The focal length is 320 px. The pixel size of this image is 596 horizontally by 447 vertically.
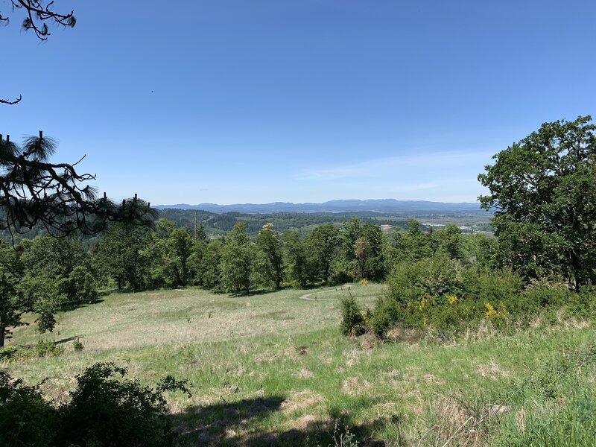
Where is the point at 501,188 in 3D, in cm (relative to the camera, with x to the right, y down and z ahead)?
(1280, -218, 2028)

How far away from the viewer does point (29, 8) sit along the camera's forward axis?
5043 mm

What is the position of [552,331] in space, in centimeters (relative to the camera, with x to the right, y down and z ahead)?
(774, 330, 979)

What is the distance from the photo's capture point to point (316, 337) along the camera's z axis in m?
17.1

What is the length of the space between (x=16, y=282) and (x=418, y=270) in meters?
28.5

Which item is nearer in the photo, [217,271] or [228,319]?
[228,319]

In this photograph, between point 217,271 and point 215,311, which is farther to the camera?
point 217,271

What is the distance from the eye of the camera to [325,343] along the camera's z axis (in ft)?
50.2

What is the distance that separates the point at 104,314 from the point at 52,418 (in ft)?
162

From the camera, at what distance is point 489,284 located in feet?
47.4

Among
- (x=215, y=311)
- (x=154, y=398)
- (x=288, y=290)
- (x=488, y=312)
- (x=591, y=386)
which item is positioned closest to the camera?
(x=591, y=386)

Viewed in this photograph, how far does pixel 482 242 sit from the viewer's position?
53.2 metres

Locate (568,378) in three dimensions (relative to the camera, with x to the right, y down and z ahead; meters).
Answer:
(4.01, 2.29, 4.77)

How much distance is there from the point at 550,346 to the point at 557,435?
633cm

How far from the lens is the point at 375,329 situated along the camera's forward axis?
15.0 metres

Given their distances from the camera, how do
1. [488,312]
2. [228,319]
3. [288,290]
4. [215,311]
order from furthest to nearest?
[288,290] > [215,311] > [228,319] > [488,312]

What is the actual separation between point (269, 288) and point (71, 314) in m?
35.0

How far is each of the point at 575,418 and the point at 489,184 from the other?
812 inches

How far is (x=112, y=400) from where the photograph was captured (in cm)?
503

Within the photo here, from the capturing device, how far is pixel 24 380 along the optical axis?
12.5 metres

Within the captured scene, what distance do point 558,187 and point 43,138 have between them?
21891 millimetres

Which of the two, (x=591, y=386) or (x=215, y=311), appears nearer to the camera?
(x=591, y=386)

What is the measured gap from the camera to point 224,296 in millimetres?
58438
